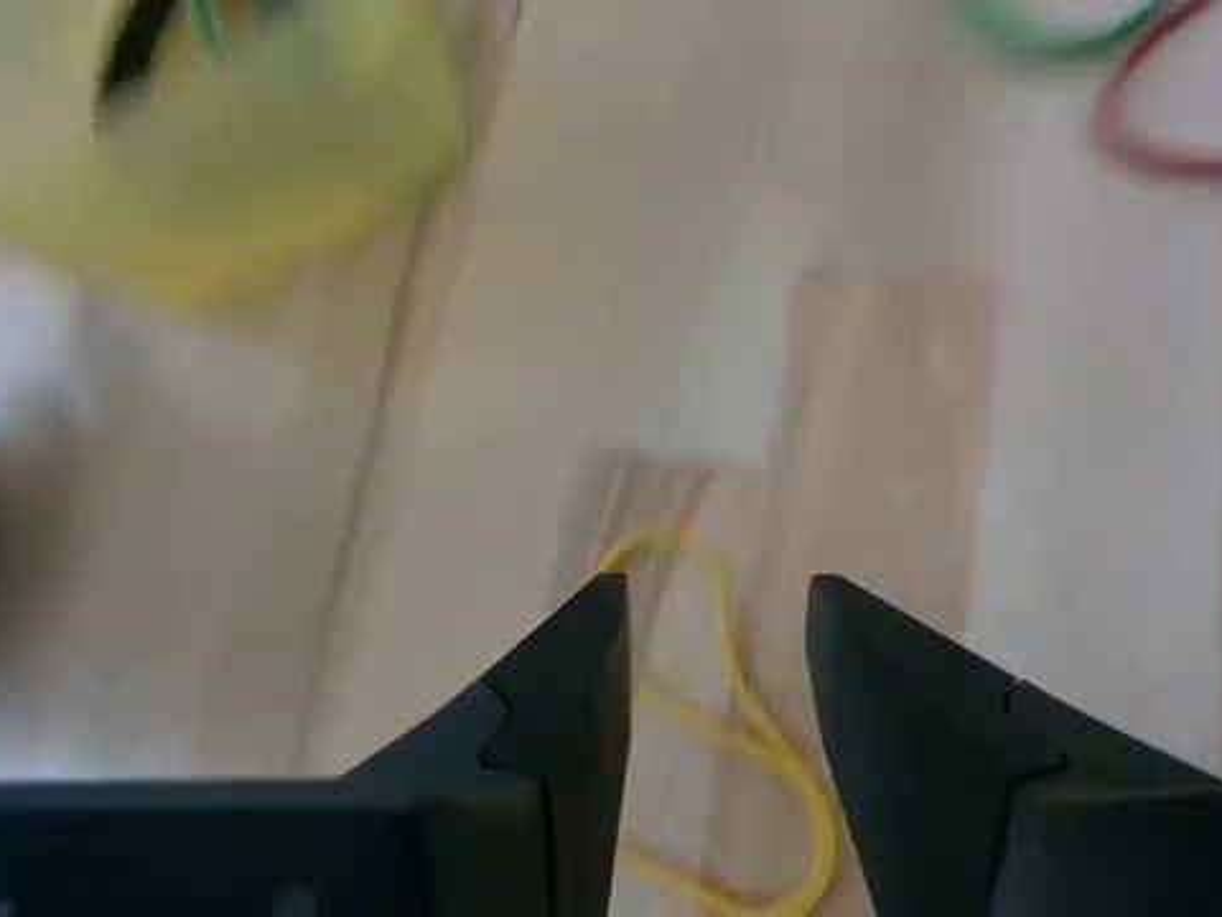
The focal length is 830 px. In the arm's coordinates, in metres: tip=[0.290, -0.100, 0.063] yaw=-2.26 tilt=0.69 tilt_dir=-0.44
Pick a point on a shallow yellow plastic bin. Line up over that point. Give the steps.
Shallow yellow plastic bin: pixel (171, 177)
Spot straight below the gripper: (761, 653)
Gap right in the image ≈ -0.122 m
Gap up in the image ≈ 0.102 m
Image right, in the arm's axes = (cos(yaw), sin(yaw)) = (cos(-2.26), sin(-2.26)) = (-0.636, -0.772)
Image up, in the arm's axes = (-sin(yaw), cos(yaw)) = (0.772, -0.636)
Move = gap right * image right + gap up * image up = -0.122 * (-0.636, -0.772) + 0.102 * (0.772, -0.636) = (0.156, 0.029) m
Target = tip + move = (0.290, -0.100) + (0.156, 0.029) = (0.446, -0.071) m
Distance to move = sqrt(0.156^2 + 0.029^2) = 0.159 m
Already lined up (within 0.02 m)? 0.159 >= 0.02, so no
